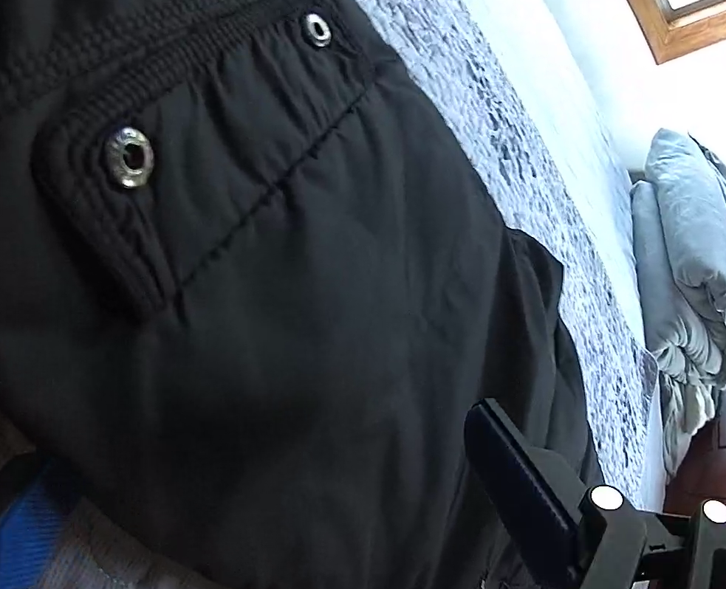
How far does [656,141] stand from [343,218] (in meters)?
1.691

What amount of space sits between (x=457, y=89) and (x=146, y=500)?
0.360 metres

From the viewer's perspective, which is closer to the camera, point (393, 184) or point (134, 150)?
point (134, 150)

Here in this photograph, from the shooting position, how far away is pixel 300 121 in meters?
0.130

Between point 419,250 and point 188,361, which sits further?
point 419,250

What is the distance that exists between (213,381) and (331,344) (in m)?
0.040

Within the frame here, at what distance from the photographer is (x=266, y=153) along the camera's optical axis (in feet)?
0.390

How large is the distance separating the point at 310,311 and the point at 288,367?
0.057 ft

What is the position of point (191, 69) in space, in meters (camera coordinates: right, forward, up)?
(-0.042, 0.100, 0.058)

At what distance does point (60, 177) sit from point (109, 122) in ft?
0.057

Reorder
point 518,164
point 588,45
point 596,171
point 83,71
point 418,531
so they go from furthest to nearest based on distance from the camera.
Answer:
point 588,45, point 596,171, point 518,164, point 418,531, point 83,71

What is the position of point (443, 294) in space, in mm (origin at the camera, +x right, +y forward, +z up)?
(34, 191, 0)

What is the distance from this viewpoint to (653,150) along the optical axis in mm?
1326

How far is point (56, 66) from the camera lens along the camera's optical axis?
7.2 cm

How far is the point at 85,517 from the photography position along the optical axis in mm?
112

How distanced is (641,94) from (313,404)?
7.409ft

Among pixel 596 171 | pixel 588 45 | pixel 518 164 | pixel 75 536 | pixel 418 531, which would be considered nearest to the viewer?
pixel 75 536

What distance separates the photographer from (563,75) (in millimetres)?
995

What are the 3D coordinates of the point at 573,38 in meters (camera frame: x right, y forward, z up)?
(0.984, 1.612, 1.089)

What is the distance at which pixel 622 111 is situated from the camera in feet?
5.766

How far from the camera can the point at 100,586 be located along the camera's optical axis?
0.109m

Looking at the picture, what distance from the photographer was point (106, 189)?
8.1 centimetres

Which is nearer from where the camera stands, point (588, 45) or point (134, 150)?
point (134, 150)
